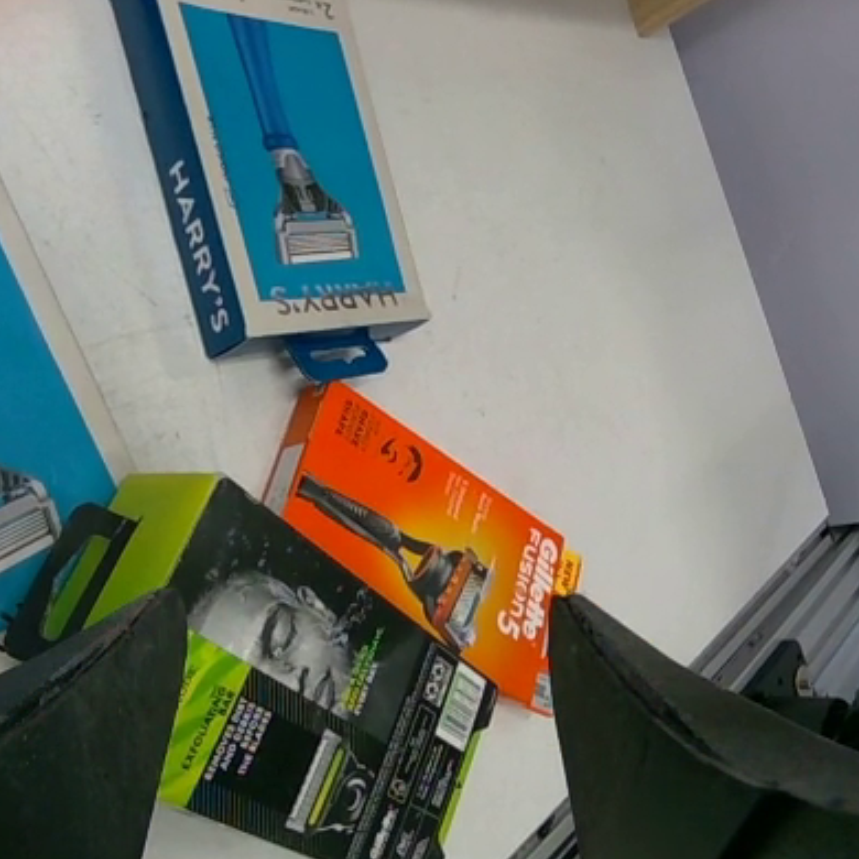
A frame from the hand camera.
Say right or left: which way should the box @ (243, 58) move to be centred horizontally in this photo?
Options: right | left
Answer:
right
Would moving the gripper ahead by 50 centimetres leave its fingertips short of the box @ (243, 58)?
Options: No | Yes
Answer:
No
